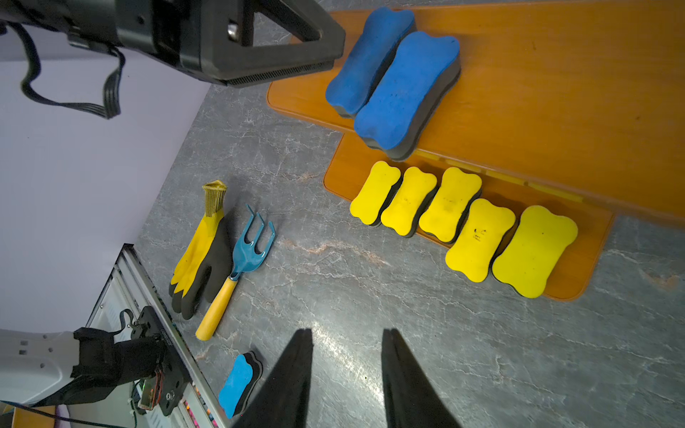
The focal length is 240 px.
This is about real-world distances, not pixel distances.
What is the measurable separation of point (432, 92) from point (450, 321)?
21.0cm

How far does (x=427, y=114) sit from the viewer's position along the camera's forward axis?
0.483ft

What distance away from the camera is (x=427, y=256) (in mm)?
270

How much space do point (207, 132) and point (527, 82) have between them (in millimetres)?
594

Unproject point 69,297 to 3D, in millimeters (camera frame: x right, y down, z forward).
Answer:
(-648, 196, 566)

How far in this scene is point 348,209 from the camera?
1.085ft

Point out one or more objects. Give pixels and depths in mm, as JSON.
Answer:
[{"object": "orange-brown shelf", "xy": [556, 92], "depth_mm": 124}]

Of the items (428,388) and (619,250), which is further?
(619,250)

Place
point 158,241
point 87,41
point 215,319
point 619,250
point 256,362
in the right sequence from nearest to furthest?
1. point 87,41
2. point 619,250
3. point 256,362
4. point 215,319
5. point 158,241

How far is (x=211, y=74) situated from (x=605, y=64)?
0.650 ft

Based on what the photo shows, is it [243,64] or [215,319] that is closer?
[243,64]

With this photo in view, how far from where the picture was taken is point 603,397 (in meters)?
0.189

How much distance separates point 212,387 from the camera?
0.374m

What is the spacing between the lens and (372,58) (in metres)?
0.158

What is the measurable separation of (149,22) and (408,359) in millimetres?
154

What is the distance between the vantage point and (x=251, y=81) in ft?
0.485

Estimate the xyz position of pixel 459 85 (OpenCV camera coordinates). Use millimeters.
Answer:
(72, -71, 149)

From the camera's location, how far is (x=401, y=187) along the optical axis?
0.271m
